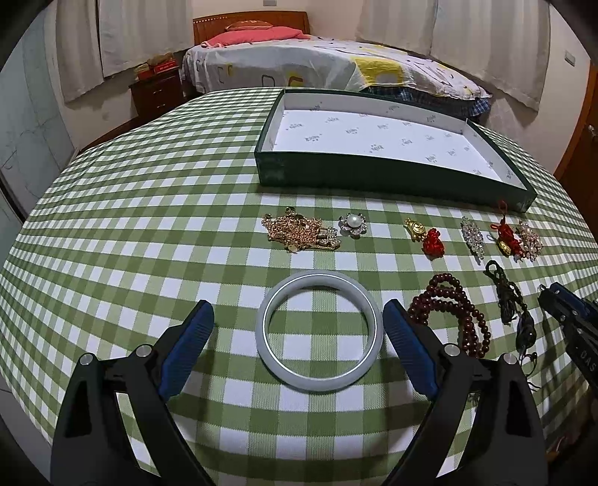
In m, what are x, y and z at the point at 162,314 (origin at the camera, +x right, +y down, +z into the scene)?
(-0.087, 0.047, 0.124)

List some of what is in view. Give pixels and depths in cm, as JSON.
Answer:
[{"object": "small pearl flower brooch", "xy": [352, 224], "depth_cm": 16.6}]

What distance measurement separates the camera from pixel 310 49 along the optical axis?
0.521 meters

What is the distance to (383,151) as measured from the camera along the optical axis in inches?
9.54

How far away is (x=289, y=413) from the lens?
9.3cm

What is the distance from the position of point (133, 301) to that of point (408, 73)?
0.857 metres

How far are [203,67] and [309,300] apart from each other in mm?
1807

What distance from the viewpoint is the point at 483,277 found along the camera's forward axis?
5.49 inches

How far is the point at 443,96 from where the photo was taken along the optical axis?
709mm

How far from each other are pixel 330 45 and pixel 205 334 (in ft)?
3.667

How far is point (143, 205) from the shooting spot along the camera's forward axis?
18.9 centimetres

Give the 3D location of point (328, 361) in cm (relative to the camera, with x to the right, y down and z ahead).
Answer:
(1.6, 6.4, 11.1)

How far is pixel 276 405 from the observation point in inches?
3.75

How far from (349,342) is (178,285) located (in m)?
0.114

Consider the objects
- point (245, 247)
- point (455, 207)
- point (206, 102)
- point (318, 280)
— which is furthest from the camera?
point (206, 102)

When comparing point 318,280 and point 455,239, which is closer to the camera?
point 318,280

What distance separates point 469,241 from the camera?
0.525 ft

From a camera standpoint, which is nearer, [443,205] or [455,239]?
[455,239]
